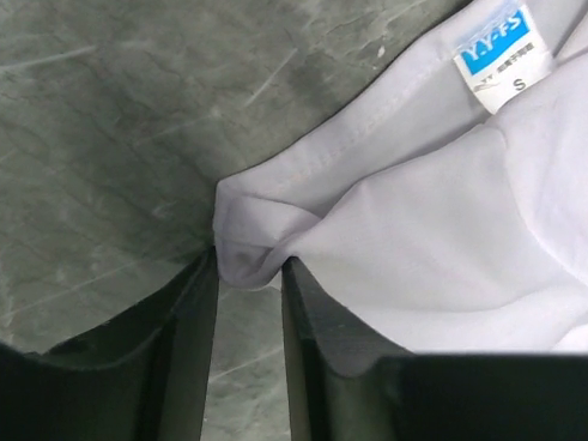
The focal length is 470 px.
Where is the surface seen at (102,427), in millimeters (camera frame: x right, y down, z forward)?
(-23, 24, 54)

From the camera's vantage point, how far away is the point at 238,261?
0.522 ft

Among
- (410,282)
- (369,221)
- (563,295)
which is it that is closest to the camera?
(369,221)

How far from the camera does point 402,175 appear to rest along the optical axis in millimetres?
170

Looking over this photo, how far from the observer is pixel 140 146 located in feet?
0.405

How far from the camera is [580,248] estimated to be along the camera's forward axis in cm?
23.5

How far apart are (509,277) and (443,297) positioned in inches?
1.45

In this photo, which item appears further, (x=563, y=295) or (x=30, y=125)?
(x=563, y=295)

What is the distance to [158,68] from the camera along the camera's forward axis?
115 mm

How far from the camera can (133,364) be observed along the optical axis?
62 mm

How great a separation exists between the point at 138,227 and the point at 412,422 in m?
0.118

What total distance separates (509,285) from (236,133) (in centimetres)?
16.3

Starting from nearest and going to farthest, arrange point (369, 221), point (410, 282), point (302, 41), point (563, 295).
point (302, 41) < point (369, 221) < point (410, 282) < point (563, 295)

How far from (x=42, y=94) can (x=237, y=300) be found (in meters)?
0.093

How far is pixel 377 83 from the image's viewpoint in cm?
14.3

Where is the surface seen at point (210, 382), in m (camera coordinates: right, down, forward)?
(-0.033, 0.063, 0.183)

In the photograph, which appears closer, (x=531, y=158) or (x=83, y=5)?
(x=83, y=5)

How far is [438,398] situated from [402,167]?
0.467 ft

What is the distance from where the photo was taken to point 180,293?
105mm

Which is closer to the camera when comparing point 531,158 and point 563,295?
point 531,158

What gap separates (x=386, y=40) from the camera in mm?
137

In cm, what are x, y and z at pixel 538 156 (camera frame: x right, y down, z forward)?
(9.8, -2.6, 19.3)

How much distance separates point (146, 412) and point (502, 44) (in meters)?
0.149
